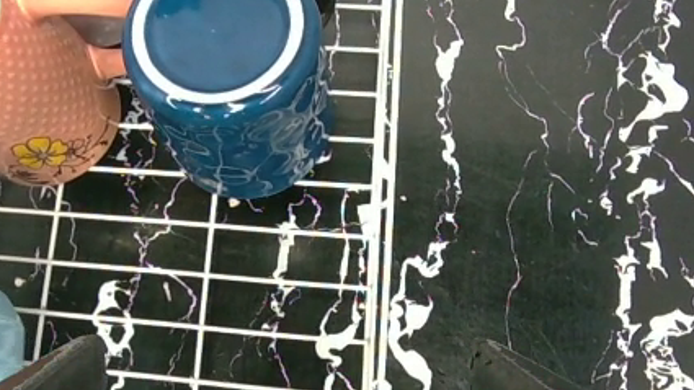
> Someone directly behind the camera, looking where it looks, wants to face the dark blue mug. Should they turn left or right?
left
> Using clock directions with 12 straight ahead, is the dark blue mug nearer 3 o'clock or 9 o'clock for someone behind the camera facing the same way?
9 o'clock
